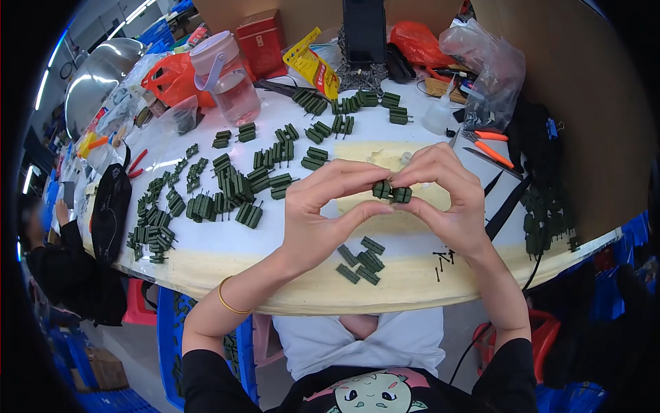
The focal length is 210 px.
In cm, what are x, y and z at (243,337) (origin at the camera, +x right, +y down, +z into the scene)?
(-23.2, 30.9, 39.4)

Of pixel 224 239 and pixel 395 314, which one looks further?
pixel 395 314

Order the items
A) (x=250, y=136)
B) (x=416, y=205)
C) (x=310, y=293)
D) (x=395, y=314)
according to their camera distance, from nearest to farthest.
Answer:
(x=416, y=205) → (x=310, y=293) → (x=250, y=136) → (x=395, y=314)

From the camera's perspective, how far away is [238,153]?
347 mm

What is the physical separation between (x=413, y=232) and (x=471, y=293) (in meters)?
0.131

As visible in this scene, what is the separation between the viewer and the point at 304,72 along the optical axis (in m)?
0.322

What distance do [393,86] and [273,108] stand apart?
260 millimetres

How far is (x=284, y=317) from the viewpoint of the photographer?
46.1 cm

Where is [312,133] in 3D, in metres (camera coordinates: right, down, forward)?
(-0.049, -0.123, 0.338)

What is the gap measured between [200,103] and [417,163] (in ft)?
1.820

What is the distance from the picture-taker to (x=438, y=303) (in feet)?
0.832

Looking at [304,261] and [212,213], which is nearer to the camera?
[304,261]

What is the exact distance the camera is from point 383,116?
0.362 meters

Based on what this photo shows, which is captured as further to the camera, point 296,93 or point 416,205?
point 296,93

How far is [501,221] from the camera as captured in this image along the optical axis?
28.0 centimetres

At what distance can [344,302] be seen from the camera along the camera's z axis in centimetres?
25.6

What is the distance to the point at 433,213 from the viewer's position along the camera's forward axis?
184 millimetres

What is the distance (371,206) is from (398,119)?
0.771 feet

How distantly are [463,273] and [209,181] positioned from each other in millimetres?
445

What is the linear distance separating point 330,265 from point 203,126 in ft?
1.396

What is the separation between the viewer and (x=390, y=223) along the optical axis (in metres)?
0.287

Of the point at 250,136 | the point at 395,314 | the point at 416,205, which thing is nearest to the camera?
the point at 416,205

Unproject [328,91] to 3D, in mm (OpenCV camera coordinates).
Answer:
(-26, -220, 363)
